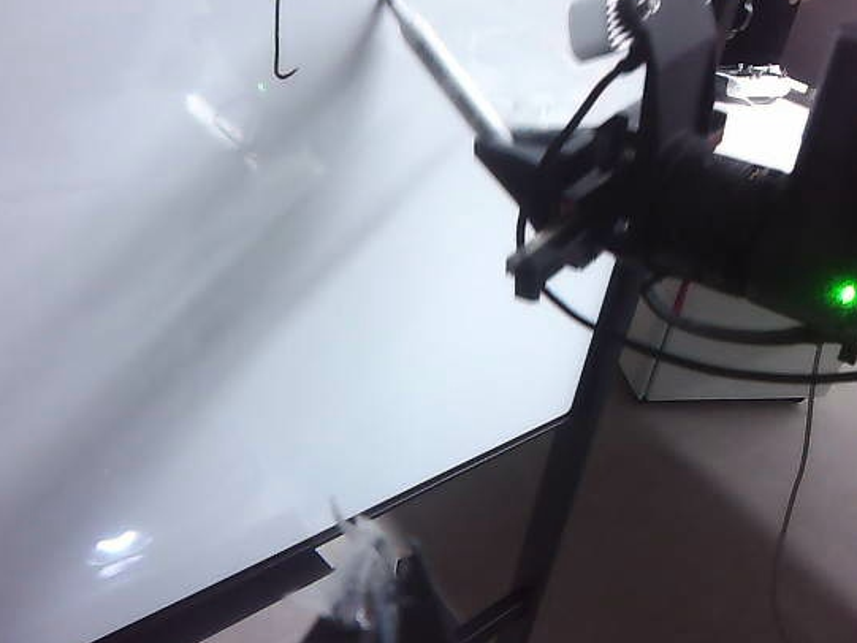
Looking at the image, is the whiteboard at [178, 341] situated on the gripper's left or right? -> From what I can see, left.
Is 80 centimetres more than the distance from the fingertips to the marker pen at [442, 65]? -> yes
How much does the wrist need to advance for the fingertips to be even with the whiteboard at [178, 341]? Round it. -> About 29 centimetres.
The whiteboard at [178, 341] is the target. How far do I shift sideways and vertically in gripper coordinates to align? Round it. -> You'd move 16 centimetres to the left and 16 centimetres down.
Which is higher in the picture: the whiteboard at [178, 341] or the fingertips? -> The whiteboard at [178, 341] is higher in the picture.
